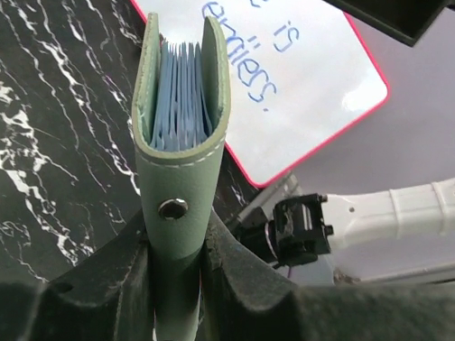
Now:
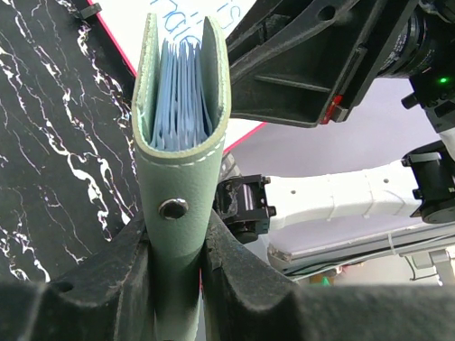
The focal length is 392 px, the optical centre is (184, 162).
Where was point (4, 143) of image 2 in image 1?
[75, 164]
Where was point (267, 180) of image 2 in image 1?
[324, 199]
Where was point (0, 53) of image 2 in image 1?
[73, 84]
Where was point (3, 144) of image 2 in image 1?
[74, 165]
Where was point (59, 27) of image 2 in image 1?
[125, 58]
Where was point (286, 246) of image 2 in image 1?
[354, 271]
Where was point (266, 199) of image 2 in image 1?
[323, 218]
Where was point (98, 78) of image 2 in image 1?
hidden
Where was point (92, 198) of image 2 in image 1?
hidden
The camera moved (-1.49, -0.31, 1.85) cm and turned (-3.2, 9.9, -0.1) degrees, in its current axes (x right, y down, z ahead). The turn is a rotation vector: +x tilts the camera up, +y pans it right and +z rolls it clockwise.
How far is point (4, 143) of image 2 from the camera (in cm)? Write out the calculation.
Same point in image 1: (75, 164)
Lens distortion: small
With the camera's turn undone = (75, 164) rotated by (3.2, -9.9, 0.1) degrees = (-3, 141)
Disparity in x = -3 - 4 = -7 px, too small to triangulate
Depth: about 39.8 cm
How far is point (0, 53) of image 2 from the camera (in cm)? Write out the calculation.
Same point in image 1: (73, 84)
Lens distortion: small
With the camera's turn undone = (73, 84) rotated by (3.2, -9.9, 0.1) degrees = (-7, 54)
Disparity in x = -7 - 0 = -7 px, too small to triangulate
Depth: about 43.2 cm
